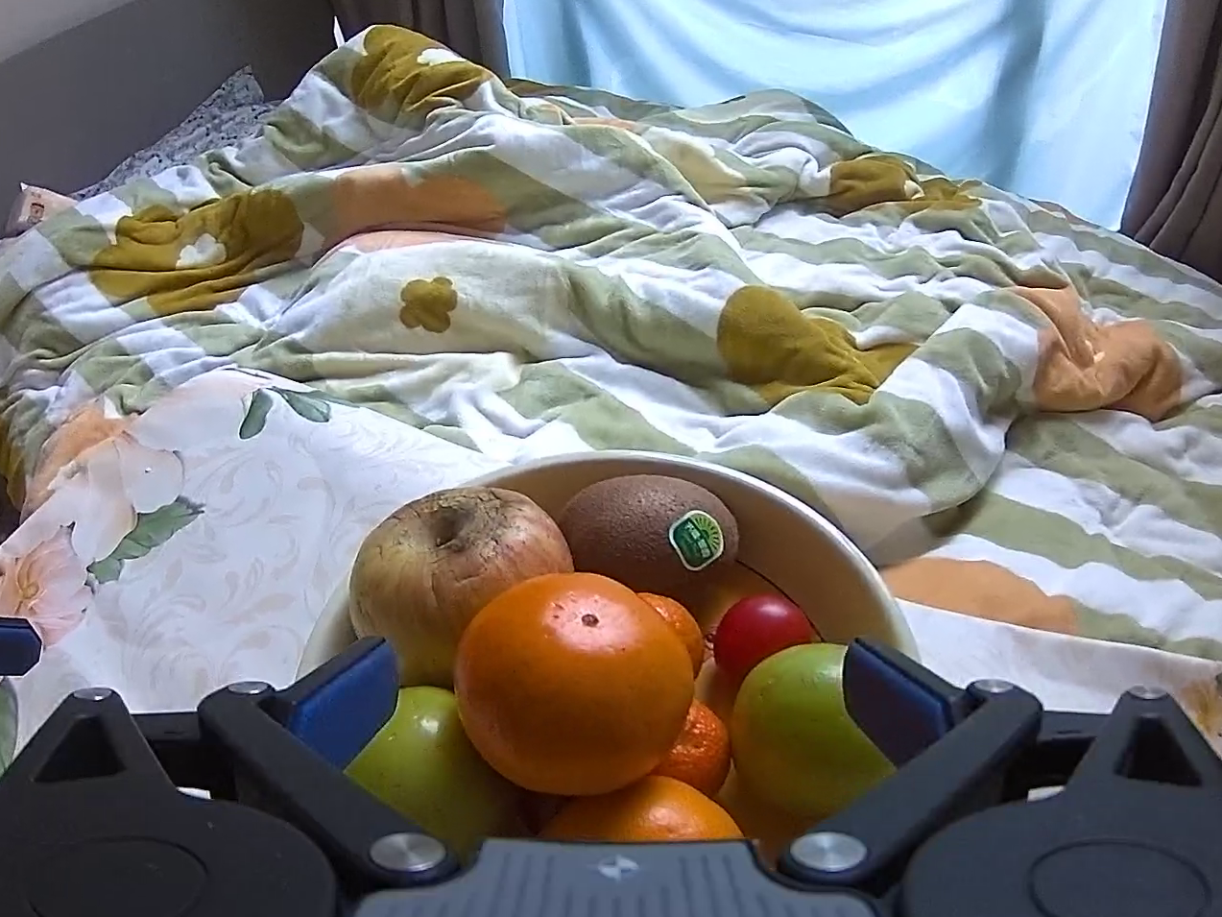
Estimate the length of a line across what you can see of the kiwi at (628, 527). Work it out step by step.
Real span: about 6.1 cm
Endpoints: (562, 512), (736, 552)
Apparent span = sqrt((736 - 562)^2 + (552 - 512)^2) = 179 px
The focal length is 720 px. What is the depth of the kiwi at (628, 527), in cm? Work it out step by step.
Distance from the camera = focal length * real span / apparent span = 720 * 6.1 / 179 = 24.5 cm
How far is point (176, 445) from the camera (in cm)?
33.8
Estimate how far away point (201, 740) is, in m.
0.078
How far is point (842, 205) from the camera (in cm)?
88.9
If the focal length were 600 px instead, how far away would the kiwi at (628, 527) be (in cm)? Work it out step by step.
Distance from the camera = focal length * real span / apparent span = 600 * 6.1 / 179 = 20.4 cm
